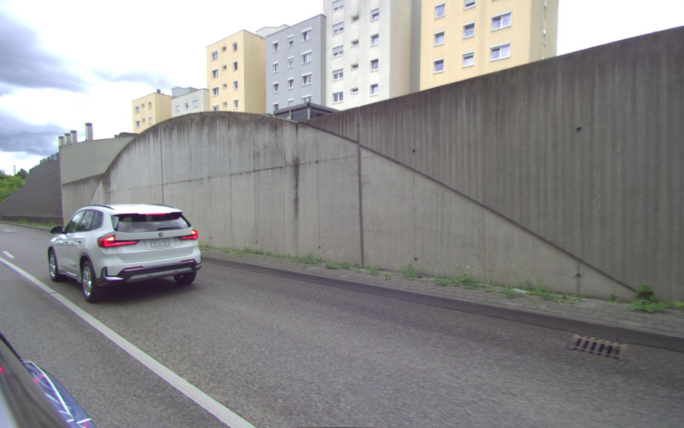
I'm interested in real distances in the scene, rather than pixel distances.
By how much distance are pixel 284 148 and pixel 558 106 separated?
6.02m

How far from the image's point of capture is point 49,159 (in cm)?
3421

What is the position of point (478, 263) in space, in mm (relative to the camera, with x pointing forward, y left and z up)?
(5747, -2287, -788)

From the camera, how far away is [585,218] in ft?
15.8

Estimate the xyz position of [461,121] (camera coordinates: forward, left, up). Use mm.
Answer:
(5890, -2069, 1474)

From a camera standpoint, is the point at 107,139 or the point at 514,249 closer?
the point at 514,249

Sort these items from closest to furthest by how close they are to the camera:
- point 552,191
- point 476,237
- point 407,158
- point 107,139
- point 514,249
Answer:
point 552,191, point 514,249, point 476,237, point 407,158, point 107,139

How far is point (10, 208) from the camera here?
48.6 meters

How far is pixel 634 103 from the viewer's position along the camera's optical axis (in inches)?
175

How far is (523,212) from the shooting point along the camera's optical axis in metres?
5.34

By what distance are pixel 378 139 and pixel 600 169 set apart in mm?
3657

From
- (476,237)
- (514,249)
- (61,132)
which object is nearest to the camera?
(514,249)

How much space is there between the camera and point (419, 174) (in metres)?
6.48

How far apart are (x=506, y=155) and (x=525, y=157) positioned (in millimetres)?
271

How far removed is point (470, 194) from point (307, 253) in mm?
3923

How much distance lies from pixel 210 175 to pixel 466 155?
8600mm

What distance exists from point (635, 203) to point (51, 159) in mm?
41567

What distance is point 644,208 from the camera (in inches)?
174

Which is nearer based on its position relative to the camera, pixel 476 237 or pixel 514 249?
pixel 514 249

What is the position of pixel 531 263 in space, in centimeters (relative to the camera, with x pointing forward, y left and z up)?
(526, -288, -73)

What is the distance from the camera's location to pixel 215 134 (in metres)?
11.3

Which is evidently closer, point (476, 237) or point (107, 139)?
point (476, 237)

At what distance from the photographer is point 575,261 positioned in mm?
4903
